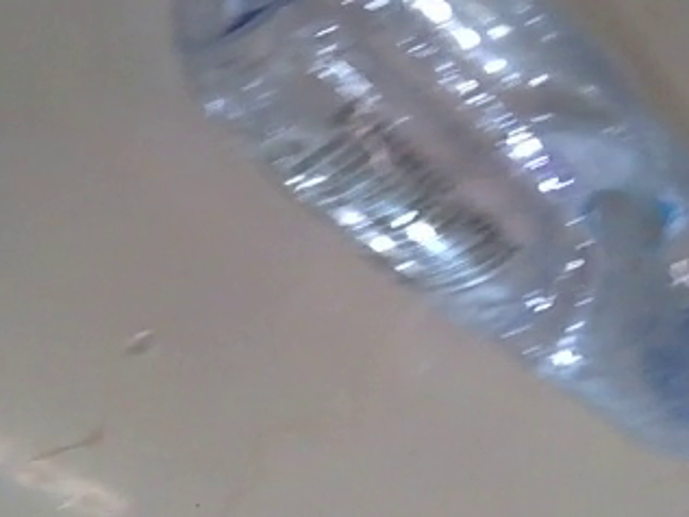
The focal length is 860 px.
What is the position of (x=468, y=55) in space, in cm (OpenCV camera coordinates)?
(1.8, -2.9, 12.2)

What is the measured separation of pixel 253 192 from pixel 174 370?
0.04 meters

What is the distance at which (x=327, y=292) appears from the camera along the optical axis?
19.0cm

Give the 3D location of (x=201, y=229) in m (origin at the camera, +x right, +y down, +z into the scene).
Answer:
(-0.028, -0.006, 0.169)

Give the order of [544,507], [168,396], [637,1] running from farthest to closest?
[544,507] → [637,1] → [168,396]

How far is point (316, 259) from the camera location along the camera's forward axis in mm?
185

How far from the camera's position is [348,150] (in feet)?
0.40

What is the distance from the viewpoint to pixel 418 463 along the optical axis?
226 mm

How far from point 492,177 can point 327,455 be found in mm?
100

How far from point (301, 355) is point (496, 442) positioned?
7.3 cm

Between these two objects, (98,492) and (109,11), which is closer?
(109,11)

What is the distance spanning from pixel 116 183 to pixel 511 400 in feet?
0.42

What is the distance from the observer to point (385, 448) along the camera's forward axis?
0.714 feet

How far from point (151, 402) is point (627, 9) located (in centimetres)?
14.0

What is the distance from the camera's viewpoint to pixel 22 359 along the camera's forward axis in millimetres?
161

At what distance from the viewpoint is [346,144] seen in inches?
4.79

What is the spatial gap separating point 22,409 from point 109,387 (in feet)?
0.06

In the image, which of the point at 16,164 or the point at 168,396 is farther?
the point at 168,396

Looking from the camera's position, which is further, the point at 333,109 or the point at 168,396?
the point at 168,396

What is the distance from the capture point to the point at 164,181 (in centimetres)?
16.1

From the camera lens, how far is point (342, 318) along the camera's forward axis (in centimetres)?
19.5

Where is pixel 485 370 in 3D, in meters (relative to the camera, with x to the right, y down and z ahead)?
(0.036, 0.029, 0.224)

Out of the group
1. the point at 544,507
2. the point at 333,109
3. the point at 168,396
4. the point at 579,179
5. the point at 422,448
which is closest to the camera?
the point at 333,109
